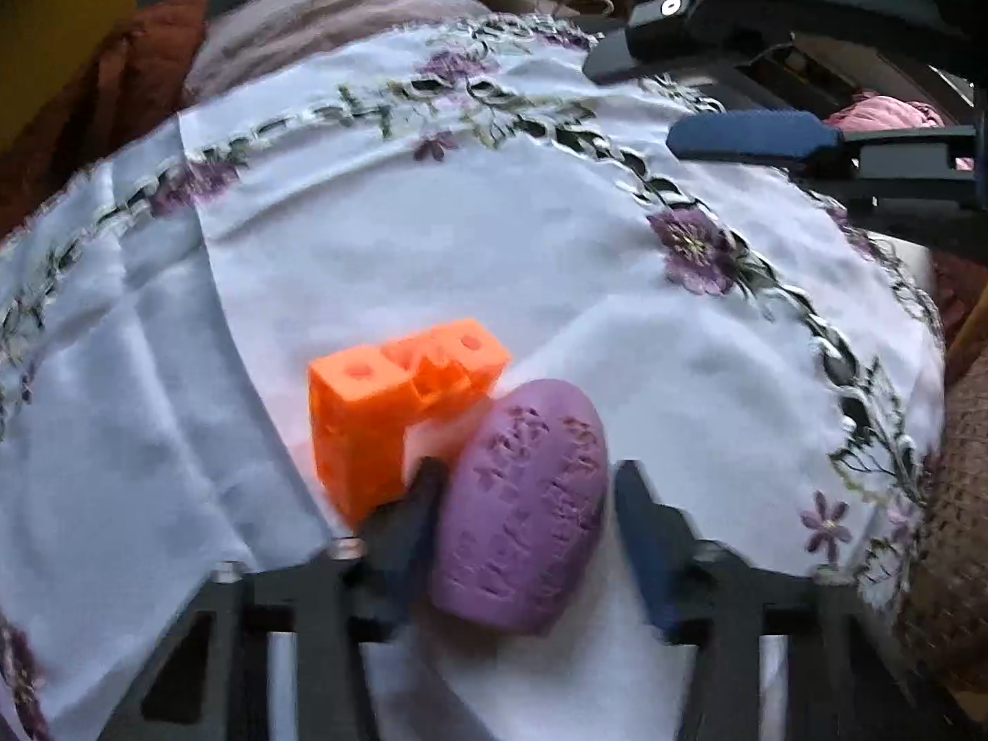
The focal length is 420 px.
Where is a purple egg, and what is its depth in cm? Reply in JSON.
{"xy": [520, 520], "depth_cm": 9.4}
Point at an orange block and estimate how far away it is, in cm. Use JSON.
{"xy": [367, 393], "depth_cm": 9.2}
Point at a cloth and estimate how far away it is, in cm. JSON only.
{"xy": [401, 181], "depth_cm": 18.9}
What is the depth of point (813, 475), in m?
0.137
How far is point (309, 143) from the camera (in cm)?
19.8
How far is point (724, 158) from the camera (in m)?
0.110
